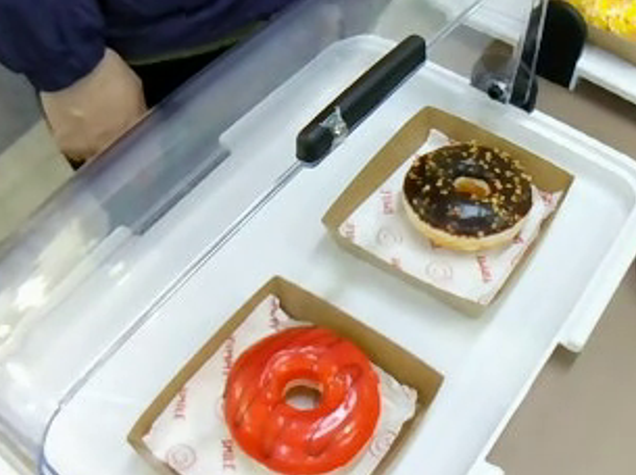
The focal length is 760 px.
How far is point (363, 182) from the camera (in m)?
0.537
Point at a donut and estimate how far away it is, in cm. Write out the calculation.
Position in the image: (297, 440)
Edges: (233, 437), (371, 368)
Apparent size = √((371 − 233)² + (437 − 368)²) = 154 px
Real size ≈ 8.9 cm
Distance from the camera = focal length × real size ÷ apparent size = 760 × 8.9 ÷ 154 = 43.9 cm
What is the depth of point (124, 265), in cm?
30.9
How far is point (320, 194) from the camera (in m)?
0.556
